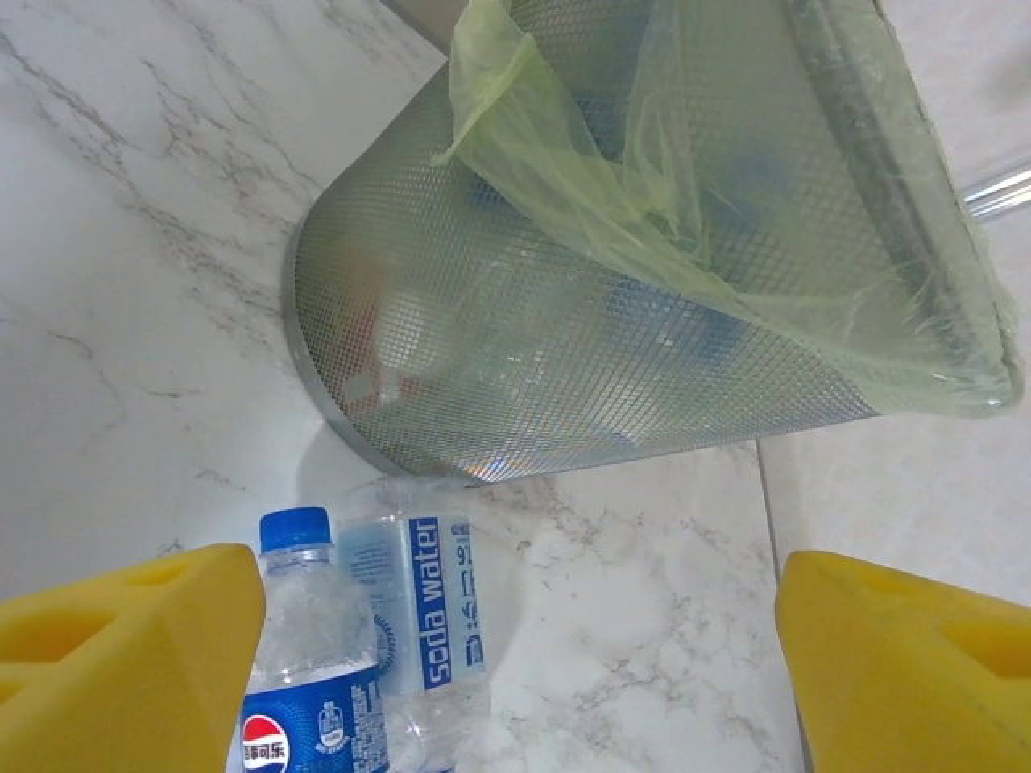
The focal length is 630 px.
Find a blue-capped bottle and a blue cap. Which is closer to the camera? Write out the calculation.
Blue-capped bottle: at (313, 707), depth ≈ 24.1 cm
Blue cap: at (292, 527), depth ≈ 27.4 cm
Comparison: 24.1 < 27.4
Answer: blue-capped bottle
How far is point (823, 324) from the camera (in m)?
0.17
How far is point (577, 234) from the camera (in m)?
0.20
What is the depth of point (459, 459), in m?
0.33
